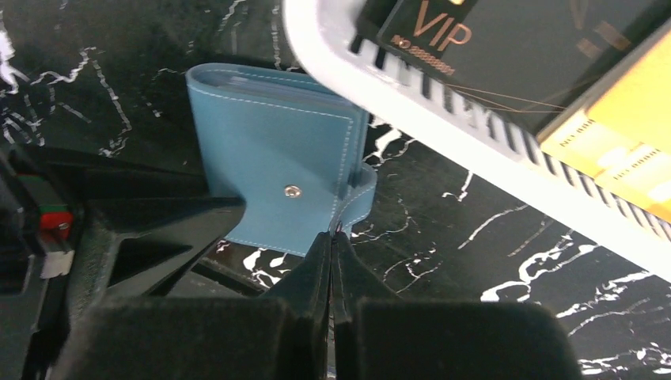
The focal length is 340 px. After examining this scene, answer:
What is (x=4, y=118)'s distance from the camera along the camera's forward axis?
0.191 m

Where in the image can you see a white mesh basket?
(443, 119)

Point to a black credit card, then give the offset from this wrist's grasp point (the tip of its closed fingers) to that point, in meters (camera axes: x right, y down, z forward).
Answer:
(506,39), offset (0.058, -0.069, -0.038)

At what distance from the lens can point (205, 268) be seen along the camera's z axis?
0.888 feet

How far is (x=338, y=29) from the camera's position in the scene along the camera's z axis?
10.8 centimetres

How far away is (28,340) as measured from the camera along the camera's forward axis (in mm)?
105

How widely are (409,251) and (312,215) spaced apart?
71 millimetres

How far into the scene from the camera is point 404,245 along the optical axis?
0.692 feet

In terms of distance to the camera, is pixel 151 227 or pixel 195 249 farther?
pixel 195 249

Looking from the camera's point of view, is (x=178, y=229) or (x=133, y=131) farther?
(x=133, y=131)

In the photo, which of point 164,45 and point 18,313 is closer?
point 18,313

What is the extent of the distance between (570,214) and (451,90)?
0.063 m

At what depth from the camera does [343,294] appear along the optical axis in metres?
0.081

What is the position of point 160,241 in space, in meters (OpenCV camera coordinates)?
(-0.070, 0.019, 0.136)

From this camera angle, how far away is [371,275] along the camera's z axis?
93 mm

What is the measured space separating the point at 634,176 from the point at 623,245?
2.9 centimetres

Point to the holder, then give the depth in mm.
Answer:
(269, 150), 158 mm

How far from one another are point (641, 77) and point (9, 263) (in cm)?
20.1

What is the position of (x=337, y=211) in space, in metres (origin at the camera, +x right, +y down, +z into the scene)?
(0.001, 0.009, 0.170)

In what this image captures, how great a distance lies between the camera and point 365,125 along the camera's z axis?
5.84 inches
